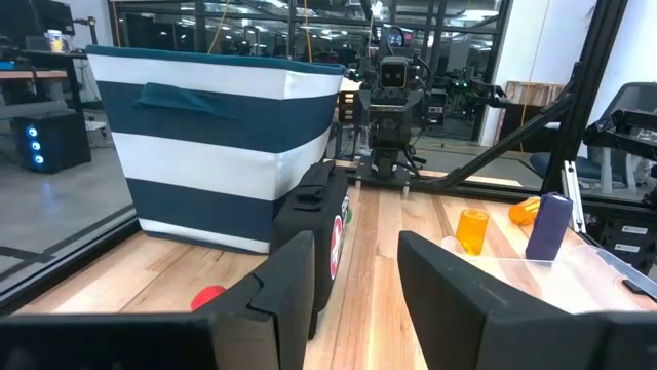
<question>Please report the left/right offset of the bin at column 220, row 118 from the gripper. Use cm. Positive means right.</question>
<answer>-14.6</answer>
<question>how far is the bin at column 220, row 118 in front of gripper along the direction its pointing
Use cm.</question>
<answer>31.3</answer>
